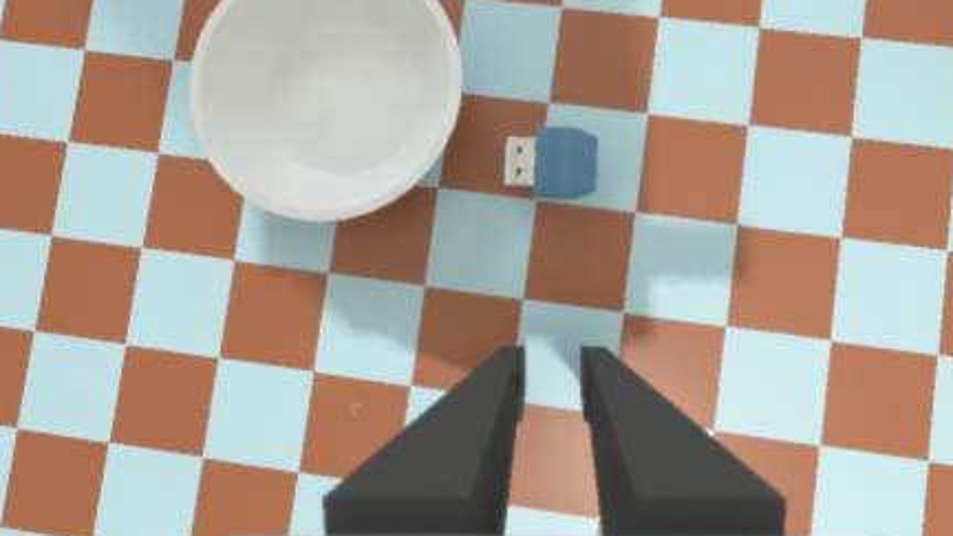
Q: Before grasping the bowl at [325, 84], what lateral and vertical alignment move is needed? In centimeters, please.
A: 7.0 cm to the left and 8.4 cm up to line up with the bowl.
Q: Depth to the plug, please. In centimeters, please.
A: The depth is 14.6 cm.
Q: Which way is the point at [773, 45] from the fingertips, left or right, and how far? In centimeters, please.
A: For the point at [773, 45]: 6.7 cm to the right.
